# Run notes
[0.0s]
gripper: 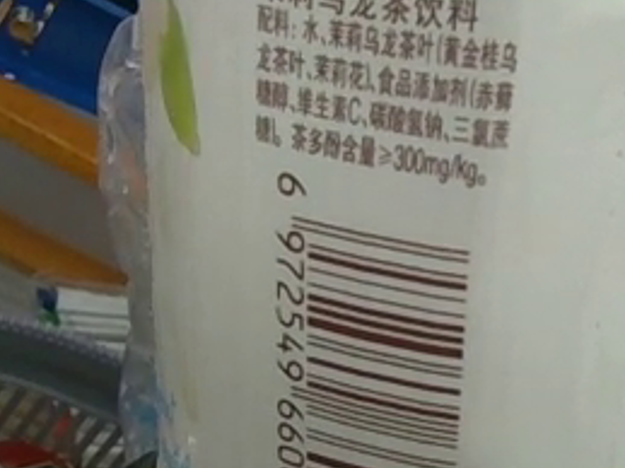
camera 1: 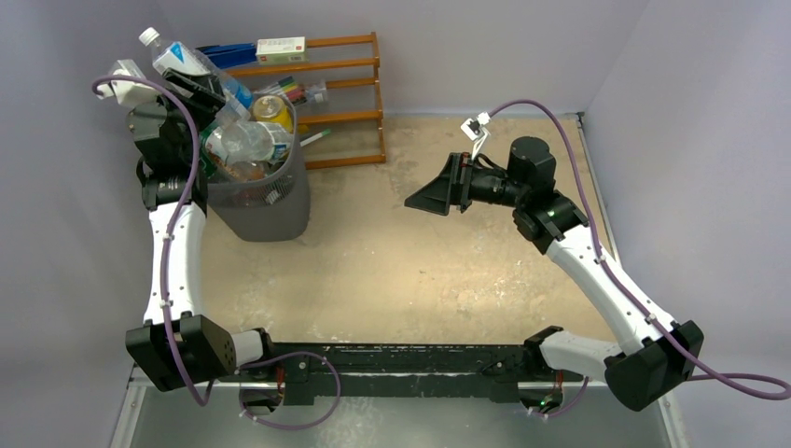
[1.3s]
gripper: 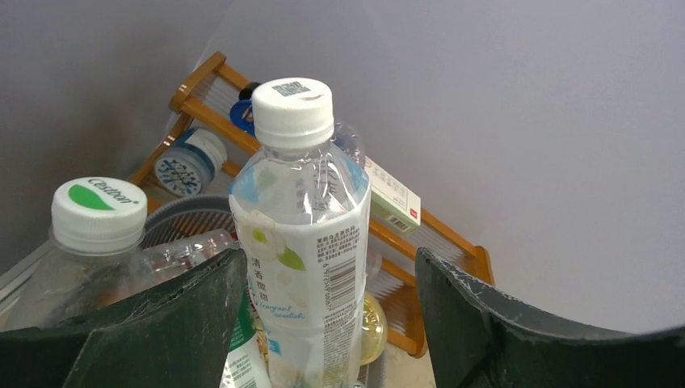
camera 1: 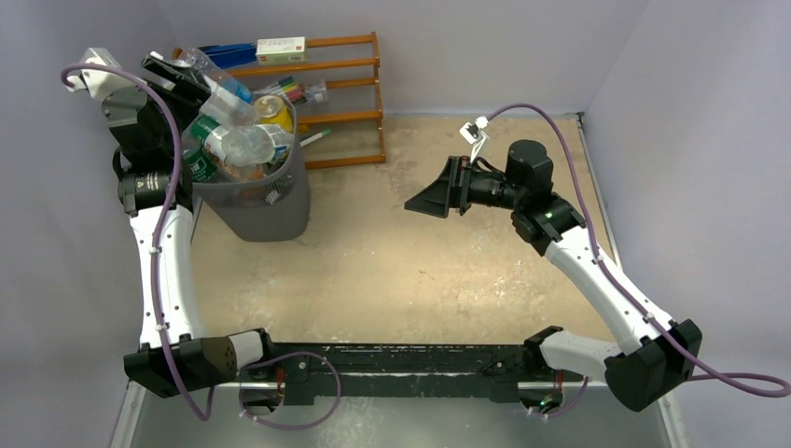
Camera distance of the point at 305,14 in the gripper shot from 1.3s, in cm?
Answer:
45.0
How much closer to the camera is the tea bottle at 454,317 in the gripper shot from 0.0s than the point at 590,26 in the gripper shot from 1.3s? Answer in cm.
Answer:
30.1
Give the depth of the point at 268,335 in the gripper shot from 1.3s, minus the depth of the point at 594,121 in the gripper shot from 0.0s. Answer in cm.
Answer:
10.3
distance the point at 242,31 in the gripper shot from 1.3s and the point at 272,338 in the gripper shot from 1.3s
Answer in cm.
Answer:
43.8
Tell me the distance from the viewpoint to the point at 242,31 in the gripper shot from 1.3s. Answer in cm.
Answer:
48.0
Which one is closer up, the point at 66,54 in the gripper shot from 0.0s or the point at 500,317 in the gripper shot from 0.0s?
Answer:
point at 500,317 in the gripper shot from 0.0s
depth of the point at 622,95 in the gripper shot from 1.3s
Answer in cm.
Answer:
42.8
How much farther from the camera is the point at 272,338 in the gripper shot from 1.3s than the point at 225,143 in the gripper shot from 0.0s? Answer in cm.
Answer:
8.9
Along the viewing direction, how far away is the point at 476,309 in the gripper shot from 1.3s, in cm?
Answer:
8.2
